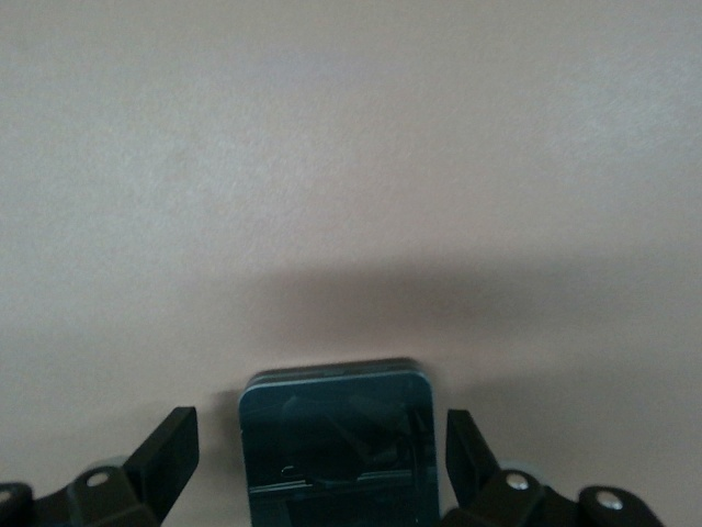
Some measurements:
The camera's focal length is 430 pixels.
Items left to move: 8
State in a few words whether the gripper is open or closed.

Open, with the fingers apart.

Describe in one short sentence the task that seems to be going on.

The gripper seems to be picking up or putting down a dark, glossy, phone-like object.

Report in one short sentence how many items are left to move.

There are 8 items left to move.

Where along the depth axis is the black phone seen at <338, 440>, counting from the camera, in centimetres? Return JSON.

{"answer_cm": 15.5}

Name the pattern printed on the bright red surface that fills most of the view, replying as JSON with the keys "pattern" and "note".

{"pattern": null, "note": "The surface is a plain beige-grey, not bright red, and has no printed pattern."}

